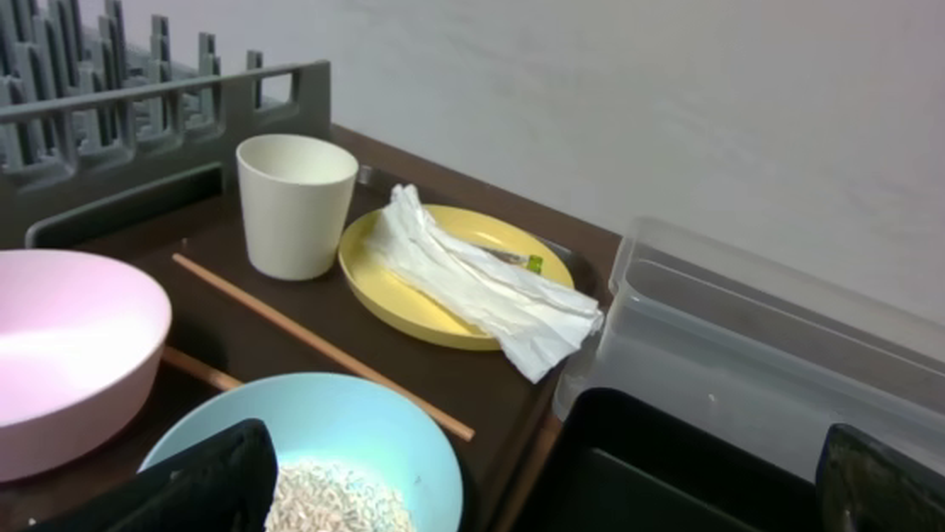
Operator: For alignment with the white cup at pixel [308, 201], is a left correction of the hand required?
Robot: Yes
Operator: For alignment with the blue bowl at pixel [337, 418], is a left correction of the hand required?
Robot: Yes
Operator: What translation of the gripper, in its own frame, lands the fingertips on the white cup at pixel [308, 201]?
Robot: 0.149 m left, 0.035 m down and 0.264 m forward.
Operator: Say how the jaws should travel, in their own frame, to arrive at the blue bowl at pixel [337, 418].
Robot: 0.099 m left, 0.106 m down and 0.141 m forward.
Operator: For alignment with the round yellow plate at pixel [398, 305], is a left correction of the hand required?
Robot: Yes
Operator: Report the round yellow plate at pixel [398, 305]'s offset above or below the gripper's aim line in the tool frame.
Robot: 0.117 m down.
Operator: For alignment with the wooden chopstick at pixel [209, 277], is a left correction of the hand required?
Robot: Yes
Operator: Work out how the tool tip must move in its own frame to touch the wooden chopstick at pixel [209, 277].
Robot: 0.221 m left, 0.085 m down and 0.256 m forward.
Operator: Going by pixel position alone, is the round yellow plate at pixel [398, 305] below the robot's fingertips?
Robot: No.
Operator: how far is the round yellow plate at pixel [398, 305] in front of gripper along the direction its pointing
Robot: 0.279 m forward.
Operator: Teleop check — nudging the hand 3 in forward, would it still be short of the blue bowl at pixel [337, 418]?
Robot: Yes
